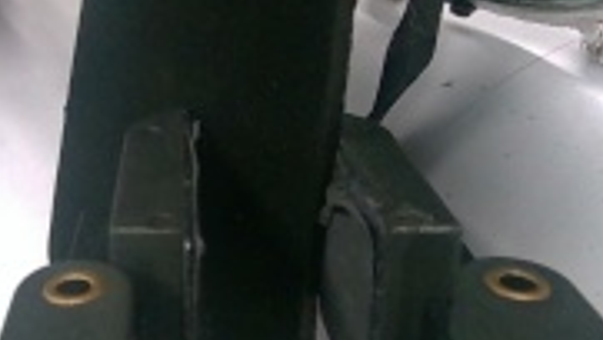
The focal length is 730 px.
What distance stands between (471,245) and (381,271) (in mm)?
79

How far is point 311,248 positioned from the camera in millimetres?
85

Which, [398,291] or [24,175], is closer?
[398,291]

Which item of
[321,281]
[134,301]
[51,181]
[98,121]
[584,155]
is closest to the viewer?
[134,301]

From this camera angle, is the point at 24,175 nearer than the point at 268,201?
No

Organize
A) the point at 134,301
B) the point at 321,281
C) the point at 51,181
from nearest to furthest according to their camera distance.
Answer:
the point at 134,301 < the point at 321,281 < the point at 51,181

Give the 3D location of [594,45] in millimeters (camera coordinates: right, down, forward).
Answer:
(63, -28, 168)

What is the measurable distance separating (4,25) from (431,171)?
0.144m

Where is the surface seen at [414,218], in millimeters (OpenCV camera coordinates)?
(10, 5, 72)

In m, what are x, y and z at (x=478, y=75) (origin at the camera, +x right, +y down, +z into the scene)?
(0.039, -0.022, 0.171)

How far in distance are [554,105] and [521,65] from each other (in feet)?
0.044

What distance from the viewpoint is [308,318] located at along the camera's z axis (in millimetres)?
89

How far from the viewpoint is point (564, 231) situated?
0.145m

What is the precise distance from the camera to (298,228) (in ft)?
0.282

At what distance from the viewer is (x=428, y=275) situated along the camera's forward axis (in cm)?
7.3

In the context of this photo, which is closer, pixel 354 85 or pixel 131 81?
pixel 131 81

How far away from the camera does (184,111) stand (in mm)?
95

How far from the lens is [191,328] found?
0.073 metres

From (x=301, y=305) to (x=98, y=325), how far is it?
0.031m

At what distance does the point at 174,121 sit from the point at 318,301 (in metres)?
0.029

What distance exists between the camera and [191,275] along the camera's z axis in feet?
0.239

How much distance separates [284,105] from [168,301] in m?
0.026

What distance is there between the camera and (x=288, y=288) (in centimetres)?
8.8
